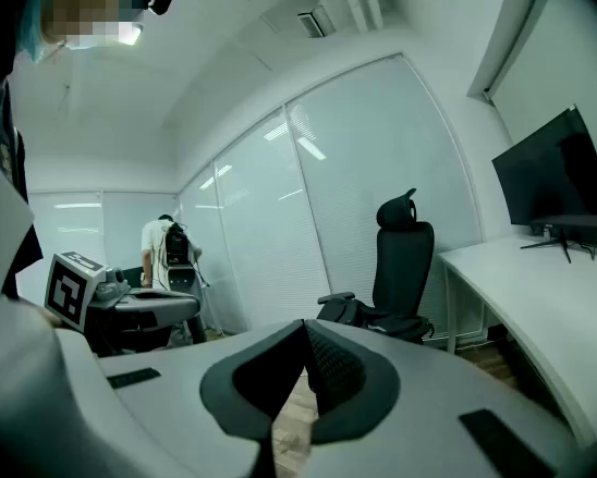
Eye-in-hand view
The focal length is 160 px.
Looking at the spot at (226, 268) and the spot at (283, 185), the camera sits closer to the spot at (283, 185).
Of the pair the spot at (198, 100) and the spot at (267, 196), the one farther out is the spot at (198, 100).
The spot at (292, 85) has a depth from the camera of 5 ft.
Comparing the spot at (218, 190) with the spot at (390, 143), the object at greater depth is the spot at (218, 190).
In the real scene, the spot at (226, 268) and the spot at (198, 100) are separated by 11 ft, point to point.
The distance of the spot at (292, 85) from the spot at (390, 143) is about 4 ft.
